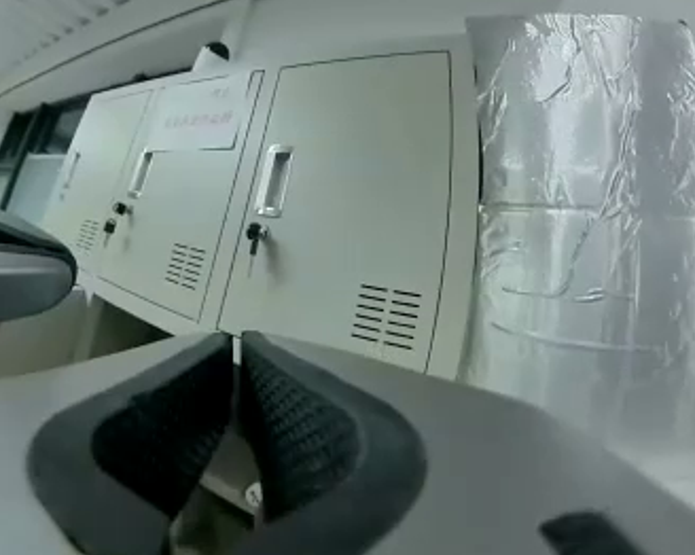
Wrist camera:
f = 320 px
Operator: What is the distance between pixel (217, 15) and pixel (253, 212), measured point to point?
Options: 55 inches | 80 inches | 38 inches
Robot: 55 inches
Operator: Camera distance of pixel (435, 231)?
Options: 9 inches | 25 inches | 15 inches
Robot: 15 inches
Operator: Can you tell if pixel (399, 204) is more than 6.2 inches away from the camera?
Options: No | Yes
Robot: Yes
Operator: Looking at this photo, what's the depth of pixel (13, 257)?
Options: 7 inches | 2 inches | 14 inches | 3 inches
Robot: 3 inches
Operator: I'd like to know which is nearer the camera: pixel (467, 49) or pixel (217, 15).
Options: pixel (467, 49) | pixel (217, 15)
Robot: pixel (467, 49)
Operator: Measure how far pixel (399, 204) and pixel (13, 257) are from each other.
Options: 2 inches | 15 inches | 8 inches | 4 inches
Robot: 15 inches
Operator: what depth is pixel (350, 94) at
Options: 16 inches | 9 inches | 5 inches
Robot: 16 inches
